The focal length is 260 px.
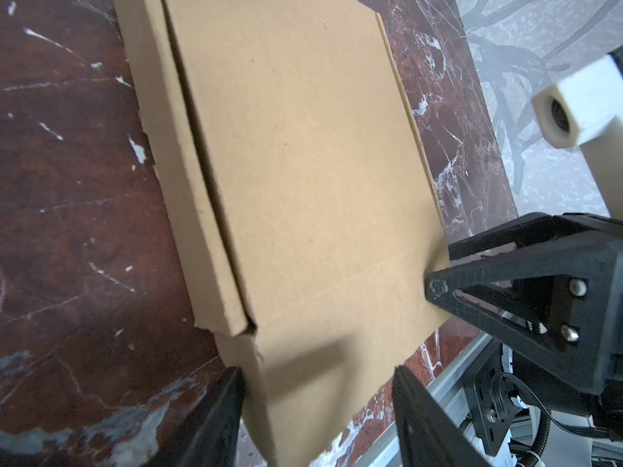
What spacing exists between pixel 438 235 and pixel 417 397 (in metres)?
0.120

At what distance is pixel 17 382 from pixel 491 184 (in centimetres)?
53.3

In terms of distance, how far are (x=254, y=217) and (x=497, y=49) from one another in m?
0.695

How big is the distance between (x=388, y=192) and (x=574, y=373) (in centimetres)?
11.6

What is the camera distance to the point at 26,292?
0.092 metres

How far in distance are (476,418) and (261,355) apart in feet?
0.848

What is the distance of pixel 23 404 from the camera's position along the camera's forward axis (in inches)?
3.41

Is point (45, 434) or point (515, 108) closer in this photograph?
point (45, 434)

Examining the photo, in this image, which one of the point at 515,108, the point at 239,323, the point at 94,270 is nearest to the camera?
the point at 239,323

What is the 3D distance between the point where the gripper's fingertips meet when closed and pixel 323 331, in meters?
0.016

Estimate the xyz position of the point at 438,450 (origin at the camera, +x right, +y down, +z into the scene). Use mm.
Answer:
(29, 47, 60)

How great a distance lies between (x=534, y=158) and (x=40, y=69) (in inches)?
26.89

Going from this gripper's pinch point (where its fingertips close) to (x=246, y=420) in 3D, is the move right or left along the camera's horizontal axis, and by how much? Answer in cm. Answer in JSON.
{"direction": "left", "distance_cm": 2.7}

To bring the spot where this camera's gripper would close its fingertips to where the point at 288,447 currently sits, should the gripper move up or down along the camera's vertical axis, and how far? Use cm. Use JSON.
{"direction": "down", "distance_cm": 1.7}

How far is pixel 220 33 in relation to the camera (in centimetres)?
10.1

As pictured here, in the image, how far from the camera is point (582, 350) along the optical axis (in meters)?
0.114

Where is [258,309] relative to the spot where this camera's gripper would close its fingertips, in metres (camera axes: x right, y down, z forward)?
(-0.019, -0.027, -0.010)

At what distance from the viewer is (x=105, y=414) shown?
0.320 ft

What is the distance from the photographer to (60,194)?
0.336 feet

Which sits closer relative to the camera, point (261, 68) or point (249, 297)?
point (249, 297)

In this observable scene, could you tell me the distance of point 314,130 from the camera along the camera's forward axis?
0.121 metres

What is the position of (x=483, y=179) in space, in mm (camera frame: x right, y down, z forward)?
(272, -81, 408)

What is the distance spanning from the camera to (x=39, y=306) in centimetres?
9.3

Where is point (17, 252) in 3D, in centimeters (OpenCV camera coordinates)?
(-10.1, 0.6, 9.3)

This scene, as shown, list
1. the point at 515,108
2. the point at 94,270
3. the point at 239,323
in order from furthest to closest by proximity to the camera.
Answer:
the point at 515,108, the point at 94,270, the point at 239,323

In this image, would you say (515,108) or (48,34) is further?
(515,108)

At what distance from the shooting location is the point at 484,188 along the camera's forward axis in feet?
1.319
